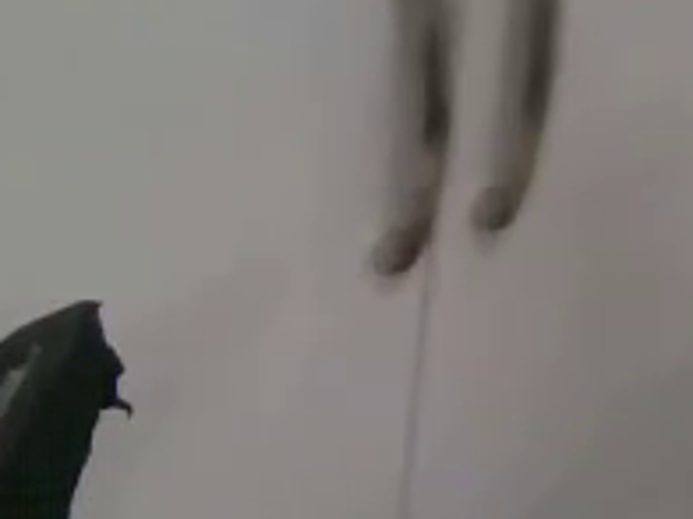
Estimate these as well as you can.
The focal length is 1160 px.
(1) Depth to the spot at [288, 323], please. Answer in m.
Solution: Its depth is about 0.233 m.
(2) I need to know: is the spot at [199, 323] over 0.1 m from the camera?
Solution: Yes.
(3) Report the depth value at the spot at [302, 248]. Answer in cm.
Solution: Close to 23.0 cm.
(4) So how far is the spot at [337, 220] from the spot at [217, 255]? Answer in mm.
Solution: Around 29 mm, point to point.
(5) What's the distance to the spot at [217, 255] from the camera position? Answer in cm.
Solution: Close to 21.7 cm.
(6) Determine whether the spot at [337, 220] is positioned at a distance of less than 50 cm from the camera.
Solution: Yes.
